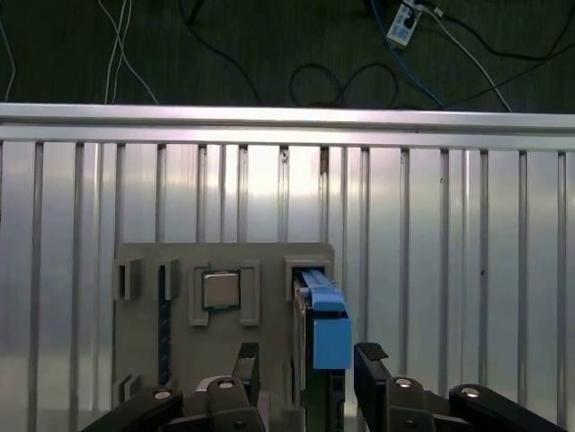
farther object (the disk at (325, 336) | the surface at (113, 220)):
The surface at (113, 220).
